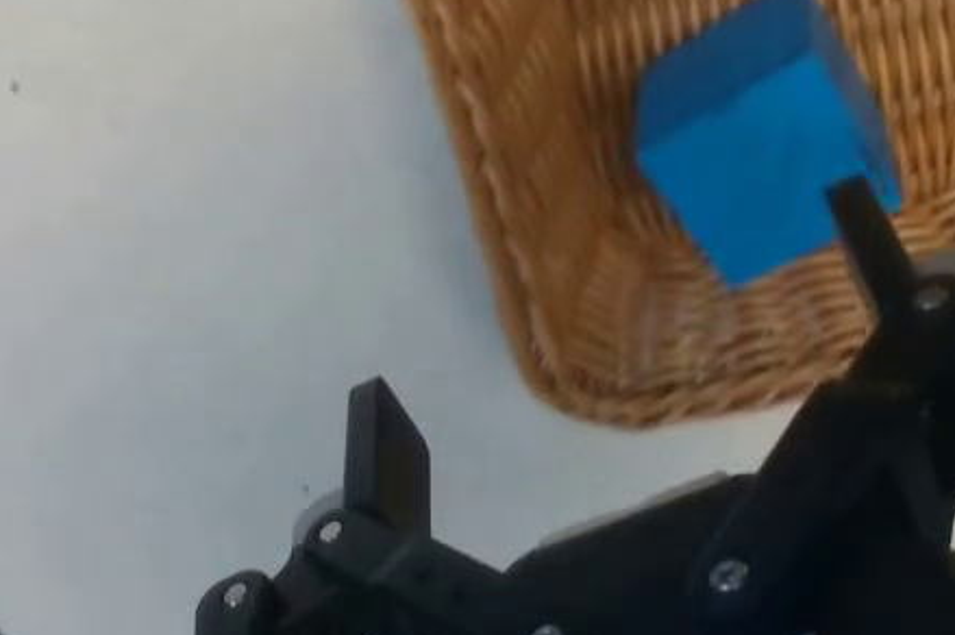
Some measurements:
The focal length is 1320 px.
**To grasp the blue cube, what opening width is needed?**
Around 0.060 meters across.

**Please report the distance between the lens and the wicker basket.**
Around 0.354 meters.

